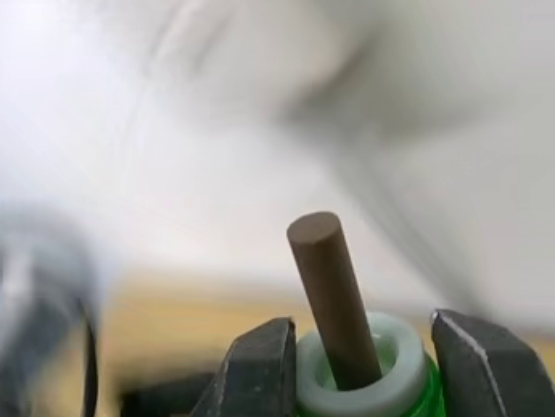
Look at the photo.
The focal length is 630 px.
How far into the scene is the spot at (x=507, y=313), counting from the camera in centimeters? ~30.8 centimetres.
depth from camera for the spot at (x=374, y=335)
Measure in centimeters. ~9.4 centimetres.
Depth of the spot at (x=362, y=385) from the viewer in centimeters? ~8.8 centimetres.
